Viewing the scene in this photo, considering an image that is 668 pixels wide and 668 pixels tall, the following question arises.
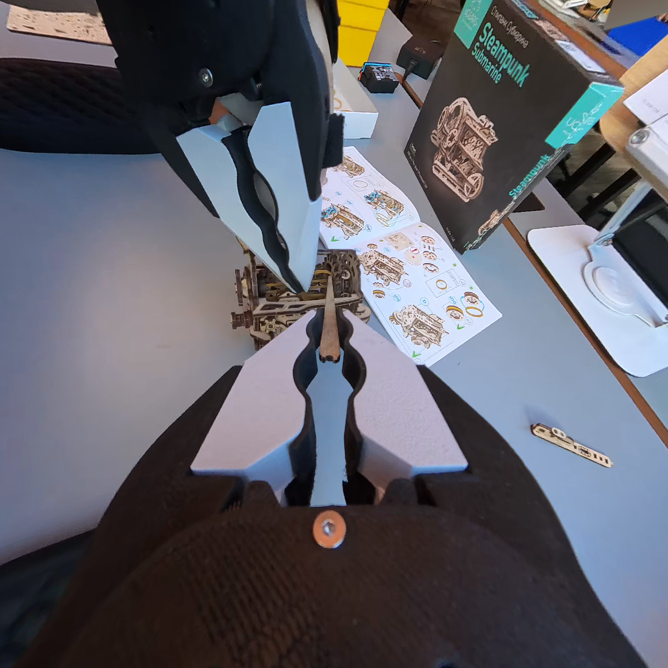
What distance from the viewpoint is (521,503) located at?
0.057 meters

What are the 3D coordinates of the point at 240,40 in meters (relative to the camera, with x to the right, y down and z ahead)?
(-0.035, -0.110, 0.105)

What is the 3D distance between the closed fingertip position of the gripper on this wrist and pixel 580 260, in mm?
439

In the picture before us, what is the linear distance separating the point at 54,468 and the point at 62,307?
0.116 meters

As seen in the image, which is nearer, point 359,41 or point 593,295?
point 593,295

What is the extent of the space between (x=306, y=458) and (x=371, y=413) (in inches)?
0.86

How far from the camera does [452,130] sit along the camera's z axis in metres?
0.324

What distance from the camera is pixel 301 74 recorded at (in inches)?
4.32

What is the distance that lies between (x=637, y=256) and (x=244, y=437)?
1.436 meters

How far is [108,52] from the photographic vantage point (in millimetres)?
358

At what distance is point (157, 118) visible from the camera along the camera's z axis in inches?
5.23

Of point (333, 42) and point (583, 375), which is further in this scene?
point (583, 375)

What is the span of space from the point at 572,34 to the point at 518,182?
1725mm

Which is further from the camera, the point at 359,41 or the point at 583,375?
the point at 359,41

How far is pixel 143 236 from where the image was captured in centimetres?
25.5

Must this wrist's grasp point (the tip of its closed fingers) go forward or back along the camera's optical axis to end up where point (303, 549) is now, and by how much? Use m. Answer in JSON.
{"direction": "back", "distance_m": 0.106}

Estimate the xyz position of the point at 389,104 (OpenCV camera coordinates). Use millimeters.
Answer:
(95, -391, 477)

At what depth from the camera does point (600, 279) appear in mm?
376

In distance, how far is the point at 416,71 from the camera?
1.822 ft

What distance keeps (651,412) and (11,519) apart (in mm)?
551

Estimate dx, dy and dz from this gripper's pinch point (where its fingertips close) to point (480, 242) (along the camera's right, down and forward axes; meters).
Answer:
(0.184, -0.101, 0.195)

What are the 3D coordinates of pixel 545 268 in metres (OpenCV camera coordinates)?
(0.287, -0.088, 0.379)

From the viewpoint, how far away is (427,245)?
33.2 cm

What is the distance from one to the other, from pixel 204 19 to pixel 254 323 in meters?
0.139

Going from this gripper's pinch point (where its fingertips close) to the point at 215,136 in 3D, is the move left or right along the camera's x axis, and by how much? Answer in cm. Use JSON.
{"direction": "left", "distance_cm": 5.5}

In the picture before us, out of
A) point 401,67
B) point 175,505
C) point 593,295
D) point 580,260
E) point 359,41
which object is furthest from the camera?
point 401,67

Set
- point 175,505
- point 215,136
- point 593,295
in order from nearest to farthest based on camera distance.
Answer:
point 175,505 → point 215,136 → point 593,295
